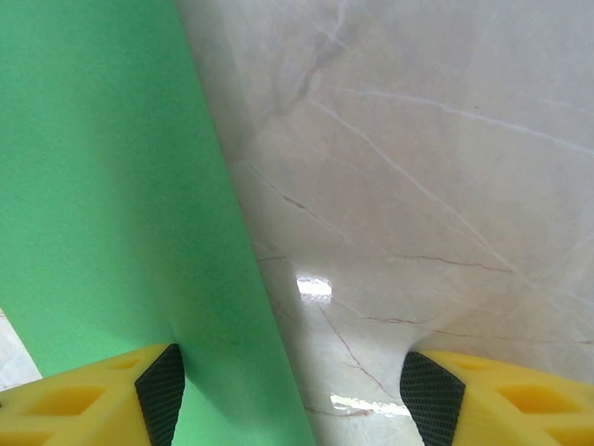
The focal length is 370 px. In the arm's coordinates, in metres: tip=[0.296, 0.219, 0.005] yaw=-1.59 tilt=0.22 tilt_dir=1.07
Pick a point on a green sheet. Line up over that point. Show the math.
Green sheet: pixel (126, 255)
Spot straight below the gripper: (298, 361)
Offset right in the image ≈ -0.038 m
Offset up in the image ≈ 0.031 m
Image right, in the arm's axes = (cos(yaw), sin(yaw)) = (cos(-1.59), sin(-1.59)) = (-0.019, -1.000)
Image up, in the arm's axes = (-sin(yaw), cos(yaw)) = (1.000, -0.019)
Move = offset right × image right + offset up × image up = -0.038 × (-0.019, -1.000) + 0.031 × (1.000, -0.019) = (0.032, 0.037) m
Target = tip + move = (0.296, 0.219) + (0.032, 0.037) = (0.328, 0.256) m
Length of the move = √(0.032² + 0.037²) = 0.049 m
Lined up before moving (within 0.02 m)? 0.049 ≥ 0.02, so no
